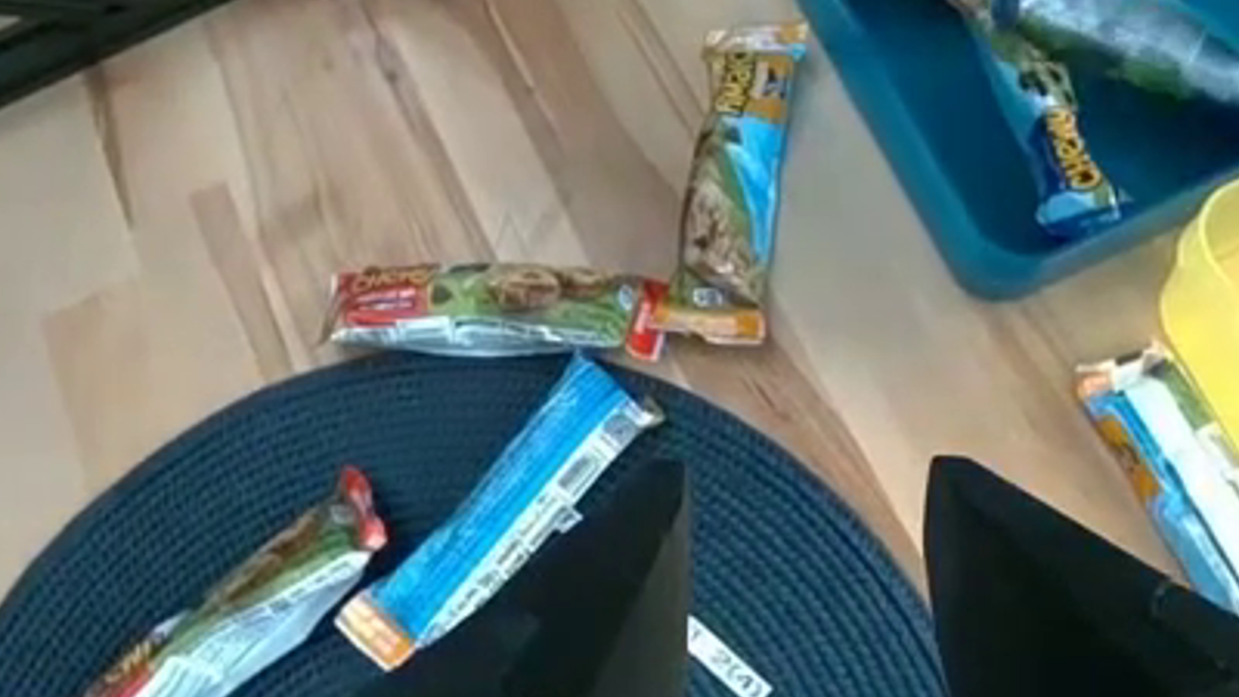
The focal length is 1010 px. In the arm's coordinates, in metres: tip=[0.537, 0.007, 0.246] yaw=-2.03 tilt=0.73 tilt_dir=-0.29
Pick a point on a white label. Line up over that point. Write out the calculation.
White label: at (710, 652)
Spot straight below the gripper: (850, 631)
Gap right in the image ≈ -0.047 m
Gap up in the image ≈ -0.006 m
Image right, in the arm's axes = (cos(yaw), sin(yaw)) = (cos(-2.03), sin(-2.03)) = (-0.443, -0.896)
Image up, in the arm's axes = (-sin(yaw), cos(yaw)) = (0.896, -0.443)
Move = gap right × image right + gap up × image up = -0.047 × (-0.443, -0.896) + (-0.006) × (0.896, -0.443) = (0.015, 0.045) m
Target = tip + move = (0.537, 0.007) + (0.015, 0.045) = (0.552, 0.052) m
Distance to move = √(0.015² + 0.045²) = 0.047 m
Already lined up (within 0.02 m)? 0.047 ≥ 0.02, so no
